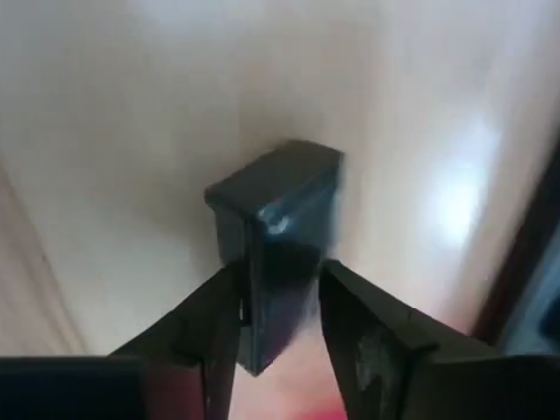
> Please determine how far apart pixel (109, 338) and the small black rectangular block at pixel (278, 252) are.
0.070 metres
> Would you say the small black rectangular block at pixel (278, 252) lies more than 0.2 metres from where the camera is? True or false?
false
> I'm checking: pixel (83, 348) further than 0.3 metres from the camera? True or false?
false
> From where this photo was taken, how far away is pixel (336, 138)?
0.116 metres
